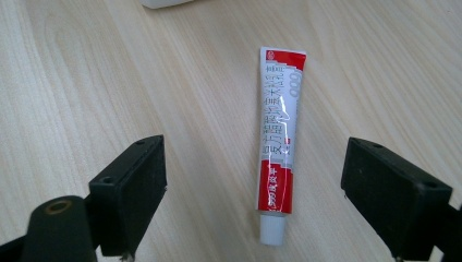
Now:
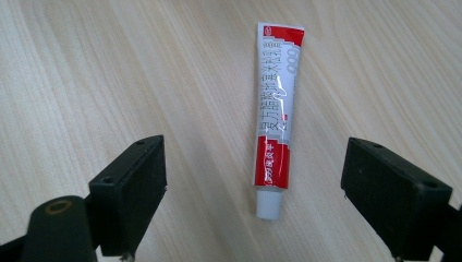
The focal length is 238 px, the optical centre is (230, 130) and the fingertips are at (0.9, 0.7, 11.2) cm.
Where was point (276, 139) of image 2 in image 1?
[279, 163]
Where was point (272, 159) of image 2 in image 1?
[276, 184]
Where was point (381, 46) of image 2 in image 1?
[382, 69]
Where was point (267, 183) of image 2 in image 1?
[271, 208]
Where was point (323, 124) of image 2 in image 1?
[325, 147]
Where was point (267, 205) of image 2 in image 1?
[271, 231]
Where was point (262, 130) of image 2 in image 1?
[265, 154]
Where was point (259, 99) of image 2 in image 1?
[262, 123]
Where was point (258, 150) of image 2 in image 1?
[261, 173]
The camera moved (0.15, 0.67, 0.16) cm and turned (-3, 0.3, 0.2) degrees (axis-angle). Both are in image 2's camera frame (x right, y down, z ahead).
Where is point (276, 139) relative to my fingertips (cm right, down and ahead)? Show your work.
Same point in image 1: (279, 163)
Lens distortion: small
With the camera's turn undone = (279, 163) rotated by (3, -0.3, -0.2) degrees = (278, 150)
Parallax in y = 150 − 139 = 11 px
Pixels from centre = 150 − 130 = 20 px
Depth = (focal length × move down − pixels from centre × move ahead) / parallax = (238 × 0.67 − 20 × 0.16) / 11 = (159.46 − 3.2) / 11 = 156.26 / 11 = 14.2 cm
Right of the camera = (x − centre x) × depth / focal length = (276 − 230) × 14.2 / 238 = 2.7 cm
Down from the camera = (y − centre y) × depth / focal length = (139 − 130) × 14.2 / 238 = 0.5 cm
Offset = (right, down, depth) − fingertips = (2.7, 0.5, 14.2) − (0.9, 0.7, 11.2) = (1.8, -0.2, 3.0) cm
Would closing now pinch that exact spot? no
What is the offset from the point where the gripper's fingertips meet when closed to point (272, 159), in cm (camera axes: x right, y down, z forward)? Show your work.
Same point in image 1: (276, 184)
Lens distortion: small, but the shift is too small to rely on once the turn is undone
Estimated depth ≈ 13.8 cm
Right of the camera = (x − centre x) × depth / focal length = (272 − 230) × 13.8 / 238 = 2.4 cm
Down from the camera = (y − centre y) × depth / focal length = (159 − 130) × 13.8 / 238 = 1.7 cm
Offset = (right, down, depth) − fingertips = (2.4, 1.7, 13.8) − (0.9, 0.7, 11.2) = (1.5, 1.0, 2.6) cm
Would closing now pinch that exact spot? no
